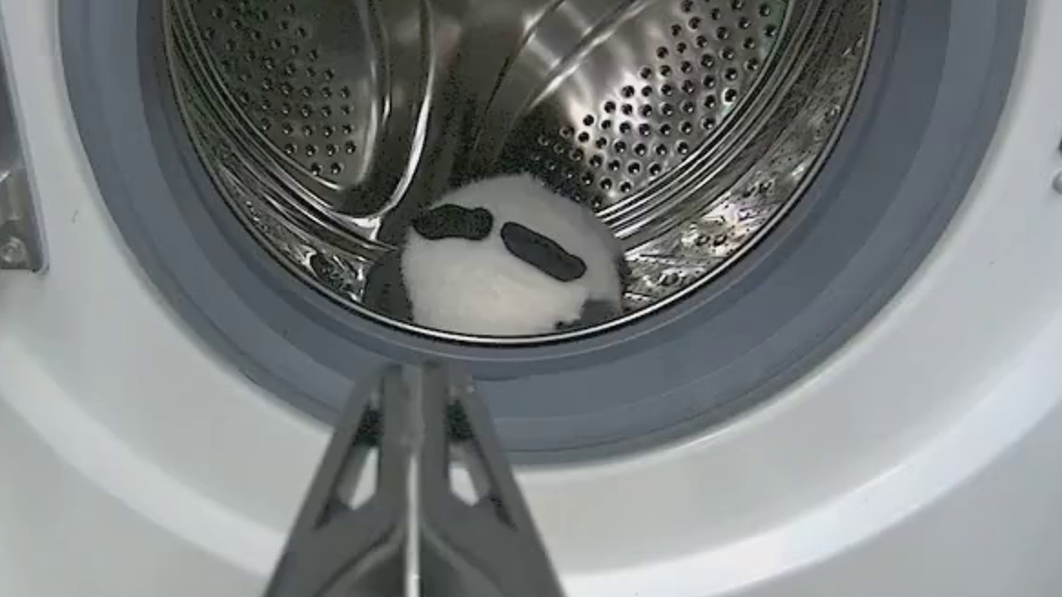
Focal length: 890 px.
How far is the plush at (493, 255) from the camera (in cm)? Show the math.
Real span ≈ 14.3 cm
Endpoints: (387, 255), (620, 255)
Apparent span = 620 − 387 = 233 px
Distance = focal length × real span ÷ apparent span = 890 × 14.3 ÷ 233 = 54.6 cm
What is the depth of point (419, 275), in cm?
54.4
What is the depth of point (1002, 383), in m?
0.369
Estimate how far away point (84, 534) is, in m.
0.415
